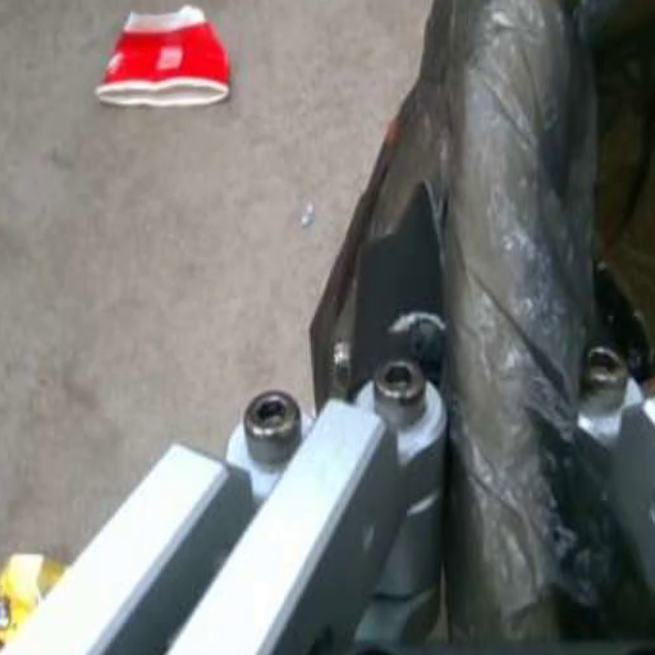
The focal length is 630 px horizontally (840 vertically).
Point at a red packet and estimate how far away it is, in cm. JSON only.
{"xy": [169, 59], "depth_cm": 77.9}
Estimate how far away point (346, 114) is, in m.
0.753
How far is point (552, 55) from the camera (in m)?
0.115
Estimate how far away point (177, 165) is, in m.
0.704
